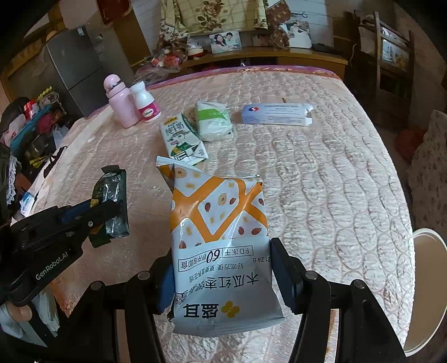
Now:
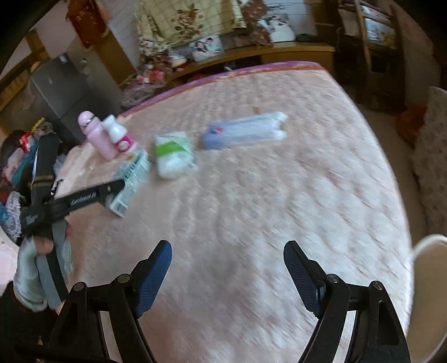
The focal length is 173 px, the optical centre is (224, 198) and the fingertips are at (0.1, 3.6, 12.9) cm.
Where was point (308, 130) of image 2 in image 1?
[329, 122]
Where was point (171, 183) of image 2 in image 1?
[209, 145]
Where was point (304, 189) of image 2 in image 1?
[330, 163]
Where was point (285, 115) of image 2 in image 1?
[312, 107]
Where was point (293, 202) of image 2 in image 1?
[323, 171]
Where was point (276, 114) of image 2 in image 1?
[305, 105]
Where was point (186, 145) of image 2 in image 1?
[226, 115]
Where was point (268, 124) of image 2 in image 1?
[299, 111]
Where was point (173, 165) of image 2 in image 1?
[215, 129]
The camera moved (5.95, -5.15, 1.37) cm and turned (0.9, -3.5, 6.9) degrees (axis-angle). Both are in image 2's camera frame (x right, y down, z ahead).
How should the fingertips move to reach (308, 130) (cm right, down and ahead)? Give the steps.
Same point in image 1: (329, 122)
Lens distortion: too large to triangulate
Estimated depth ≈ 22.0 cm
Right of the camera ≈ 12.3 cm
Down from the camera ≈ -10.1 cm
From the fingertips = (right, down, depth) - fingertips = (12.3, -10.1, 22.0) - (0.1, 3.6, 12.9) = (12.2, -13.7, 9.1) cm
If I closed now, would that point be between the fingertips? no
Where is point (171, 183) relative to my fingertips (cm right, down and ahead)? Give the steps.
Same point in image 1: (209, 145)
Lens distortion: small
Without the rotation = (209, 145) rotated by (-0.9, 3.5, -6.9) degrees = (214, 150)
Shift in x = 214 - 171 = 43 px
Pixels from centre = 214 - 224 = -10 px
Depth = (focal length · move right - pixels from centre · move ahead) / shift = (173 · 5.95 - (-10) · 1.37) / 43 = (1029.35 - (-13.7)) / 43 = 1043.05 / 43 = 24.3 cm
Right of the camera ≈ -7.7 cm
Down from the camera ≈ -2.2 cm
From the fingertips = (right, down, depth) - fingertips = (-7.7, -2.2, 24.3) - (0.1, 3.6, 12.9) = (-7.8, -5.8, 11.4) cm
If I closed now, would that point be between the fingertips? no
